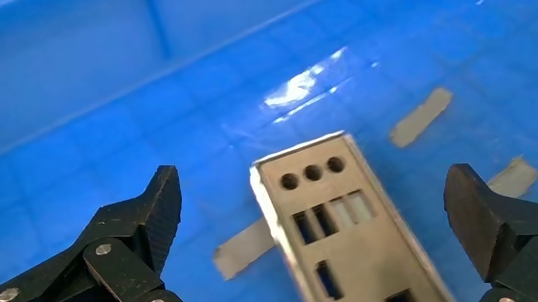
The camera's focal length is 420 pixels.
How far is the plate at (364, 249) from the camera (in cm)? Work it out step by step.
Real size ≈ 4.6 cm
Edges: (295, 280), (408, 228)
Size in pixels = √((408 - 295)² + (280 - 228)²) = 124 px
Distance = focal length · real size / size in pixels = 420 · 4.6 / 124 = 15.6 cm
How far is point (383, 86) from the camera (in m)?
0.212
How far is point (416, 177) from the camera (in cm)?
18.2
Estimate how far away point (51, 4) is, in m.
0.166
